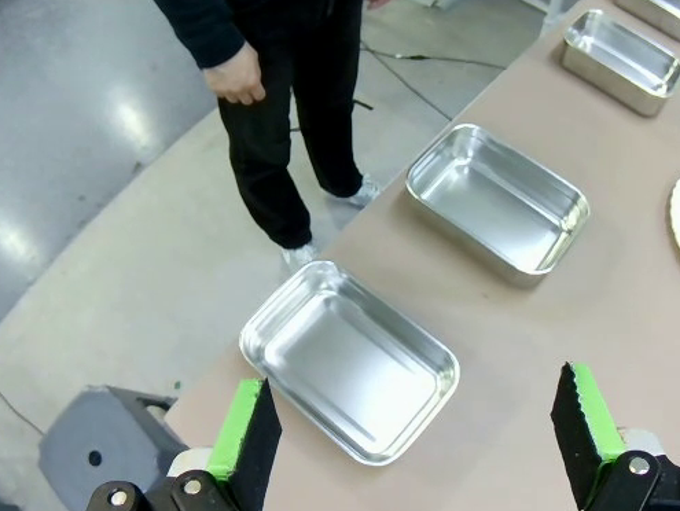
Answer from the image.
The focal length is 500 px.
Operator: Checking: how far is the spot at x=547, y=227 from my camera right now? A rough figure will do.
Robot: I'd estimate 54cm.
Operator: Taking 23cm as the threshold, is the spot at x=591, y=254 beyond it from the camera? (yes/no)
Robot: Yes
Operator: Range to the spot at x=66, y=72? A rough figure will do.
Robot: I'd estimate 212cm.
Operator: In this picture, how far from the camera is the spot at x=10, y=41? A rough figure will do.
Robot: About 236cm from the camera.
